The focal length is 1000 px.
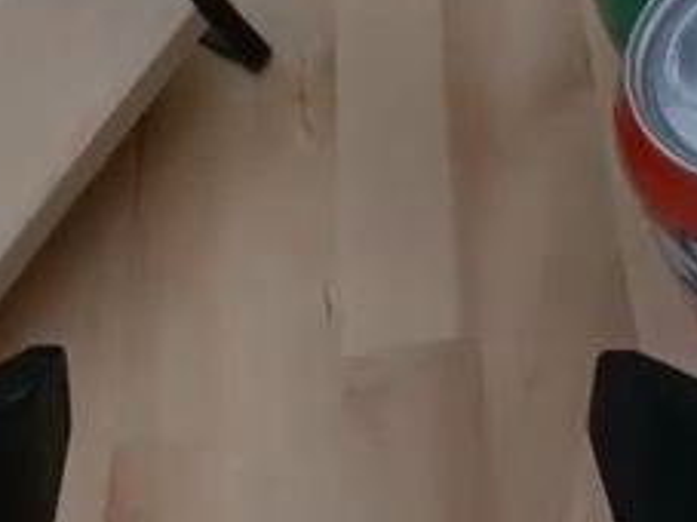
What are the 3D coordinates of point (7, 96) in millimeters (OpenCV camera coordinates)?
(-138, -66, 387)

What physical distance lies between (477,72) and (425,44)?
0.026 meters

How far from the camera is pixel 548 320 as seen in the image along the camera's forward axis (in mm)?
304

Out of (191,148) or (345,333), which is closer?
(345,333)

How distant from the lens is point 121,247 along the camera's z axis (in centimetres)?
39.2

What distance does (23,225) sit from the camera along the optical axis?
357 millimetres

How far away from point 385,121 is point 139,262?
0.362 feet

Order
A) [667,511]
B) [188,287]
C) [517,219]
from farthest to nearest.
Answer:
[188,287]
[517,219]
[667,511]

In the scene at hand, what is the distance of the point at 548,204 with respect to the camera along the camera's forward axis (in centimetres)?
31.9

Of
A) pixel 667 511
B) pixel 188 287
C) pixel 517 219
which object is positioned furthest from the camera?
pixel 188 287

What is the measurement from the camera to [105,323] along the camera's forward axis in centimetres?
38.0

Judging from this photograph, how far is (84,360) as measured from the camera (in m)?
0.377

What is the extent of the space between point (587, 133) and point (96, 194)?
0.201 meters

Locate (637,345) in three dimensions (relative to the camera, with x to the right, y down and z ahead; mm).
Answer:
(80, 23, 290)

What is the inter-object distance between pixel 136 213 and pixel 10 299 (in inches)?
2.67

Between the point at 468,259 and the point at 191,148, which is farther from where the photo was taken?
the point at 191,148

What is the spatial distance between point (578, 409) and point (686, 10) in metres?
0.136

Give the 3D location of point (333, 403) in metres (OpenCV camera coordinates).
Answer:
(-0.006, 0.046, 0.324)

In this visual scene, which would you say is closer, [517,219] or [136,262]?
[517,219]

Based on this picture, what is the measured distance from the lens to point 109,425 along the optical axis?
0.360 metres

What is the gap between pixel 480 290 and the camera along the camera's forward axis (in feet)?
1.042

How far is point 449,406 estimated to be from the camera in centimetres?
30.8

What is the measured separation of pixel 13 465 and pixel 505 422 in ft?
0.748
